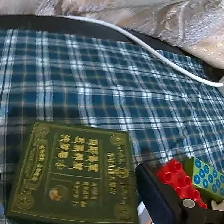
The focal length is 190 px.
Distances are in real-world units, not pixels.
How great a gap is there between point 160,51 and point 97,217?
0.277 m

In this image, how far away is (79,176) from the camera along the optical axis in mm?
94

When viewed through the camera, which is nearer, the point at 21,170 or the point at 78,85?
the point at 21,170

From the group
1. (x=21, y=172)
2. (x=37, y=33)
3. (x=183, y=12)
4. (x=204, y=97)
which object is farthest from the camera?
(x=204, y=97)

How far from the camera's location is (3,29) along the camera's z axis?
18.6cm

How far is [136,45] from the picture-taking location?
10.75 inches

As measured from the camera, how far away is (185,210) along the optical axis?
72 mm

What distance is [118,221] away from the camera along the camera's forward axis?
79mm

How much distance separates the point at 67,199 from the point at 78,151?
0.105 feet

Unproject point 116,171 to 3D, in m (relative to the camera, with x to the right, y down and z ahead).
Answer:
(0.003, 0.034, 0.103)

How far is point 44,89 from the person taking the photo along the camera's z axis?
0.520 feet

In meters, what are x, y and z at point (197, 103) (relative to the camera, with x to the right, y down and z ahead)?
(0.128, -0.012, 0.254)

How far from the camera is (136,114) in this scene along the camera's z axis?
0.621ft

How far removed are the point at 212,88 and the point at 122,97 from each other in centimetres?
22.0

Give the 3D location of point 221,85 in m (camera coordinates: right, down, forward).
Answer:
(0.201, -0.046, 0.292)

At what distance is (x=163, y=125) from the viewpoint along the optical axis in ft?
0.646

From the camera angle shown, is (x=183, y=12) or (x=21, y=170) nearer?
(x=21, y=170)

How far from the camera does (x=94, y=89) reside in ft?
0.600

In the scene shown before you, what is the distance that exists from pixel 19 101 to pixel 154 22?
9.18 inches

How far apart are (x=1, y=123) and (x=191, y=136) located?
201 millimetres

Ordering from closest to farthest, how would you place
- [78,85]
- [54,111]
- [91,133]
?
[91,133], [54,111], [78,85]

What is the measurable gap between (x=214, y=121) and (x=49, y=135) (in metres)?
0.242

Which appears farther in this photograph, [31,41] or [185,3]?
[185,3]
